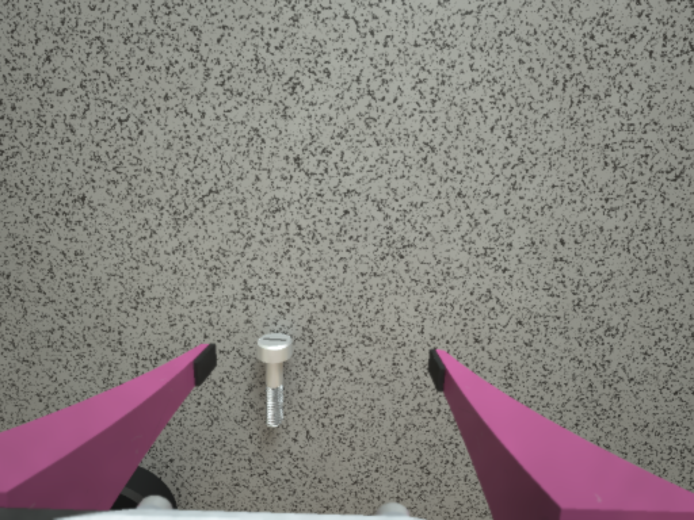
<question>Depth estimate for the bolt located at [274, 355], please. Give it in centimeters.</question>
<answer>19 centimeters.</answer>
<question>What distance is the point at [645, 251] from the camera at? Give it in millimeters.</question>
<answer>200 millimeters.</answer>
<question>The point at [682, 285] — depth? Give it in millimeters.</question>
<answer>204 millimeters.</answer>
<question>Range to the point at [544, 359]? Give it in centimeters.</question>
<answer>22 centimeters.</answer>
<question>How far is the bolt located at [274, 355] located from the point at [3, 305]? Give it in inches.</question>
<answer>8 inches.</answer>
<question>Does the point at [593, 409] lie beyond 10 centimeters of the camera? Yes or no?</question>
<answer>Yes.</answer>
